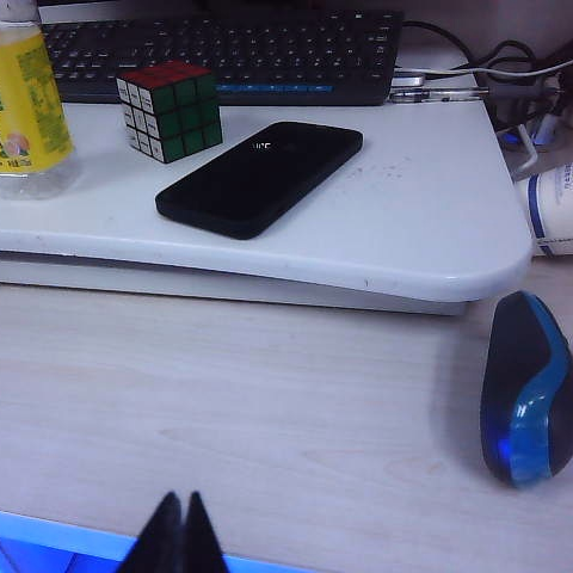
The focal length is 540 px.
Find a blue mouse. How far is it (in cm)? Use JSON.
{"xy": [528, 388], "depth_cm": 22.4}
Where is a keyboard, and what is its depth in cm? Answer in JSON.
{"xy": [230, 48], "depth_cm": 56.3}
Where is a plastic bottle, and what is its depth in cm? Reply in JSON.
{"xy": [2, 96], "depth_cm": 35.5}
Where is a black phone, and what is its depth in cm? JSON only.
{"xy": [260, 176], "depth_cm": 37.4}
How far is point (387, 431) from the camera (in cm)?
27.8
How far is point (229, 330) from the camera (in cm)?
35.3
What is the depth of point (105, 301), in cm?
39.0
